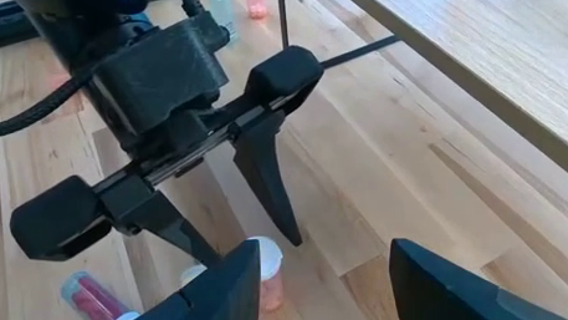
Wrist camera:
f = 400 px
The depth of the spot at 564,158 is 0.16 m.
As far as I can tell, the spot at 64,273 is 0.30 m from the camera.
Given the spot at 277,177 and the spot at 16,174, the farther one from the lens is the spot at 16,174.
Measured from the camera, the spot at 239,8 sits behind the spot at 216,194 by 0.20 m.
The 3D distance between the spot at 216,194 and the spot at 16,174 comes to 0.19 m.
